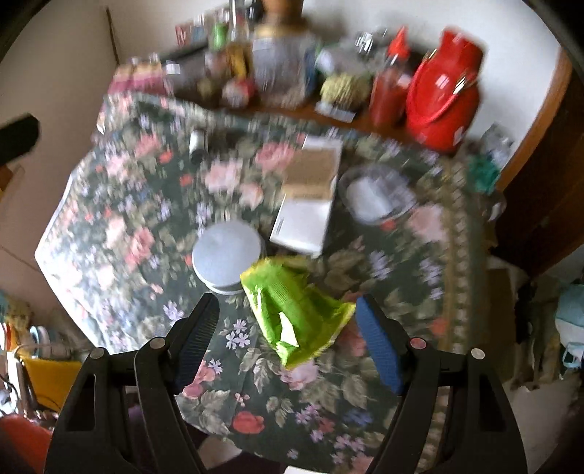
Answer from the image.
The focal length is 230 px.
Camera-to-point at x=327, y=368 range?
around 16.0 centimetres
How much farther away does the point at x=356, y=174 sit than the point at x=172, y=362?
around 18.9 centimetres
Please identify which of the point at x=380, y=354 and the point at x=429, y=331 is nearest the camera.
the point at x=380, y=354
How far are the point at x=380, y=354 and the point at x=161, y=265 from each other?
around 22.5 centimetres
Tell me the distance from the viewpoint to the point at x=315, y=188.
around 21.1 centimetres
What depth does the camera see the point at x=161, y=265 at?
around 21.8 centimetres
